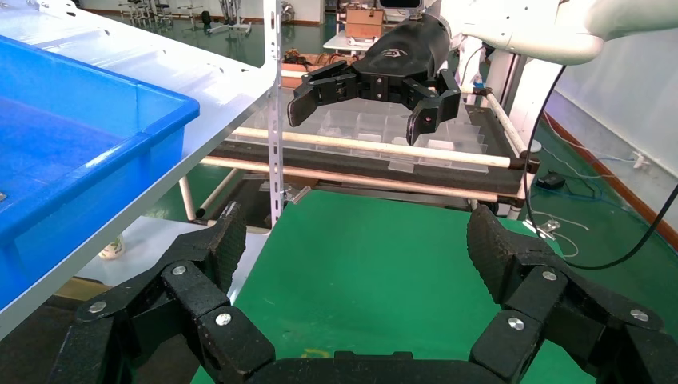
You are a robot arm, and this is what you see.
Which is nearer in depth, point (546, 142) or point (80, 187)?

point (80, 187)

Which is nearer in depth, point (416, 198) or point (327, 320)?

point (327, 320)

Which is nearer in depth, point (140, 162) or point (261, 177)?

point (140, 162)

